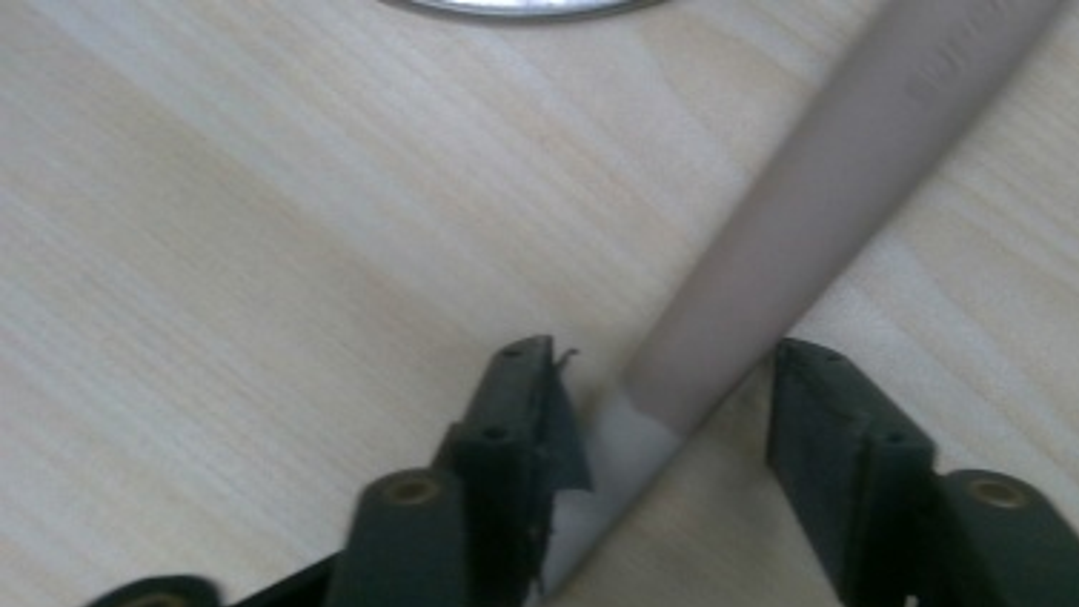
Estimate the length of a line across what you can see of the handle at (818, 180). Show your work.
Physical size ≈ 2.1 cm
Edge pixels: (782, 152), (876, 226)
Apparent size = √((876 − 782)² + (226 − 152)²) = 120 px
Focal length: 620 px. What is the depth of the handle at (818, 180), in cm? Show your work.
Distance from the camera = focal length × physical size ÷ apparent size = 620 × 2.1 ÷ 120 = 10.8 cm
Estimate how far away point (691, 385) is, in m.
0.099
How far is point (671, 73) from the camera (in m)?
0.115
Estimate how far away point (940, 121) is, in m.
0.106
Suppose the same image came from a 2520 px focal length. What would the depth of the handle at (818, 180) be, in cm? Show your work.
Distance from the camera = focal length × physical size ÷ apparent size = 2520 × 2.1 ÷ 120 = 44.1 cm
